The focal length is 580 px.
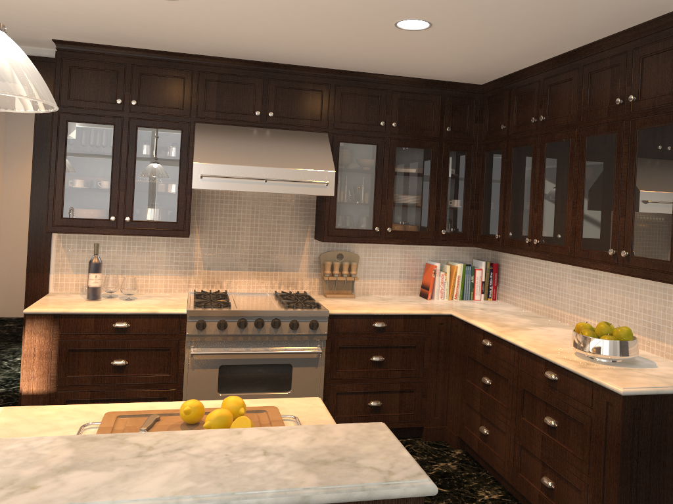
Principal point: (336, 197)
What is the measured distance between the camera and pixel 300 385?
151 inches

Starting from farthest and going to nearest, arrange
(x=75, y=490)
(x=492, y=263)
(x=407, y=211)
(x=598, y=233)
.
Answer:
(x=492, y=263) → (x=407, y=211) → (x=598, y=233) → (x=75, y=490)

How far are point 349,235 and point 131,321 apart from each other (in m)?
1.59

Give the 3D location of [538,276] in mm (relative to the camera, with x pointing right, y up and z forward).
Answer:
(1444, -568, 4145)

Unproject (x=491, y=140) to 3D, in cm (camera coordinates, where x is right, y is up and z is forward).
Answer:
(115, 42, 430)

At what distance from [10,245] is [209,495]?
7.21 m

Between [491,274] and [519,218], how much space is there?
882 mm

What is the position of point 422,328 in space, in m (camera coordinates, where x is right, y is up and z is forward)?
(0.60, -0.92, 4.05)

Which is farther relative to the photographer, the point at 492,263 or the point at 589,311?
the point at 492,263

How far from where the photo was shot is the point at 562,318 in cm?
385

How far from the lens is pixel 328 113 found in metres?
4.19

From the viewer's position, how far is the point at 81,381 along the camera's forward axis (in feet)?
11.6

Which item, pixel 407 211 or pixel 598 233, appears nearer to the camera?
pixel 598 233

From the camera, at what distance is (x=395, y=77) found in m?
4.30

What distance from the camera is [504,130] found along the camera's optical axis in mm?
4125

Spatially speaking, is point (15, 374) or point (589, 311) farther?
point (15, 374)

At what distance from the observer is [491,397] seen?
3.52 m

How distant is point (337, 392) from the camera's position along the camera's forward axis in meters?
3.91

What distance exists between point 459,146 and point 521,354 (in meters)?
1.75

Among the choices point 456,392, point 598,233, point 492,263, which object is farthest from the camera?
point 492,263

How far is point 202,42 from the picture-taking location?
3633 millimetres

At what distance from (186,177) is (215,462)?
2969 mm

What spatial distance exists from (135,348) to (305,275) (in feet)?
4.50
